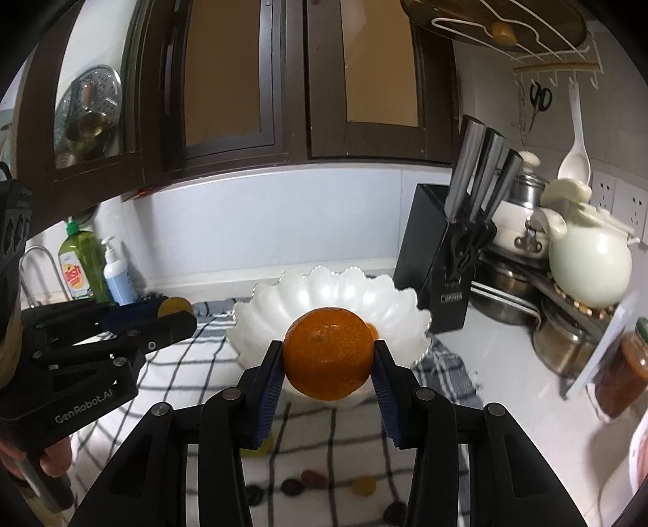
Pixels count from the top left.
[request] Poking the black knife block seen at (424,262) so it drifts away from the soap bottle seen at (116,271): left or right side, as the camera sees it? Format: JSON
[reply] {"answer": "left"}
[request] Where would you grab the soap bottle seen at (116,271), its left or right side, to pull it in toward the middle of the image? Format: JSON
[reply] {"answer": "right"}
